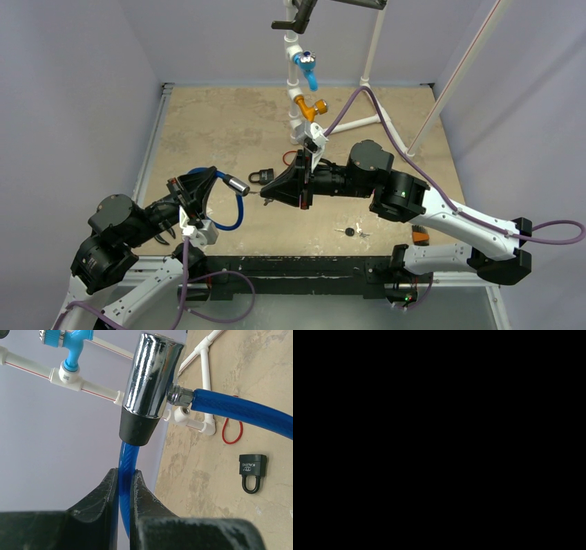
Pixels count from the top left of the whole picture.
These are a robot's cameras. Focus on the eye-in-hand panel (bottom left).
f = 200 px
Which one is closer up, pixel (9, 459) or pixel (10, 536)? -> pixel (10, 536)
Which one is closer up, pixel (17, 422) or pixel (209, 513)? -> pixel (209, 513)
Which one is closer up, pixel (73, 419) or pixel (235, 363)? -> pixel (235, 363)
